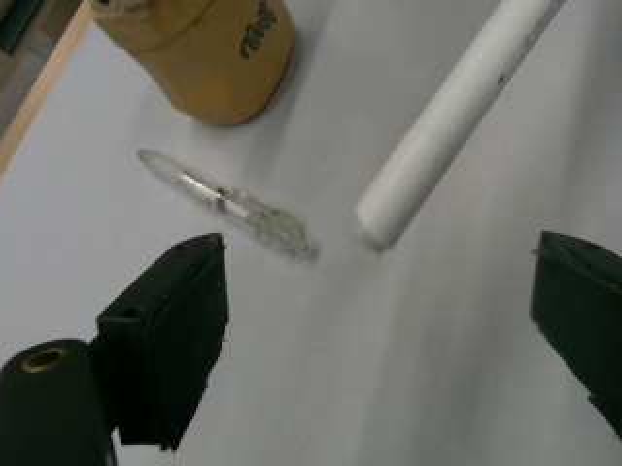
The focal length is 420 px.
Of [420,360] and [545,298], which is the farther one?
[420,360]

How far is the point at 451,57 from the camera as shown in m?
0.191

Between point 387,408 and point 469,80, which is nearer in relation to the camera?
point 469,80

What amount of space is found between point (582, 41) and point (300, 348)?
16.9cm

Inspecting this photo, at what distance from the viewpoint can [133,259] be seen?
24.3cm

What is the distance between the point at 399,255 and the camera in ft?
0.551

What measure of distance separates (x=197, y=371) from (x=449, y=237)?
0.368 feet

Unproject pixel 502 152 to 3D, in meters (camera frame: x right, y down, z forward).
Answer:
(0.076, -0.032, 0.163)

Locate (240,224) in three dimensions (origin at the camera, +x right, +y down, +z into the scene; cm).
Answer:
(-3.5, -0.4, 21.4)

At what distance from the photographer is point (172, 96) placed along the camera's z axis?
0.231 meters

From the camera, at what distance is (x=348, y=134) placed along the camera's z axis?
203 millimetres

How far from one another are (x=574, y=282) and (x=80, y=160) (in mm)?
322

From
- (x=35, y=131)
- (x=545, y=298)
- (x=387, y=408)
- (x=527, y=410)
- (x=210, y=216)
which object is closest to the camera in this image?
(x=545, y=298)

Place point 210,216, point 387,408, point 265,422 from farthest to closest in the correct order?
point 210,216
point 265,422
point 387,408

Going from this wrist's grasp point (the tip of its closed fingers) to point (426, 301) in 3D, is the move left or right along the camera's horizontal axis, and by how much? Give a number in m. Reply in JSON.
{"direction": "right", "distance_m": 0.027}

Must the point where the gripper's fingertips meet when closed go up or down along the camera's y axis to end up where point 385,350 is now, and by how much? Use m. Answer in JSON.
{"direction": "down", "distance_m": 0.036}

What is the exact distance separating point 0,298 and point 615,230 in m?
0.347

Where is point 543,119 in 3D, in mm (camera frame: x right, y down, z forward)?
(91, -45, 160)

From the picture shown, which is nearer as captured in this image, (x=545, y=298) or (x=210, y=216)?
(x=545, y=298)

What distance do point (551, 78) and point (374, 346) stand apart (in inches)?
5.06

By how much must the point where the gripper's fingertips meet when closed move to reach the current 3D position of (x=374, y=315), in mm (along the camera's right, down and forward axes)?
(9, 25, 51)

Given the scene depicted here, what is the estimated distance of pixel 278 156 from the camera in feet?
0.720

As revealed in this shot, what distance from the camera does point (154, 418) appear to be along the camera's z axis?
0.069 metres

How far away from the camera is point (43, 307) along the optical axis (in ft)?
0.871

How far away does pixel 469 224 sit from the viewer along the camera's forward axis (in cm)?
15.9

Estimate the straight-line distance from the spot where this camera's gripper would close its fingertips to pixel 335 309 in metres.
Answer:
0.065
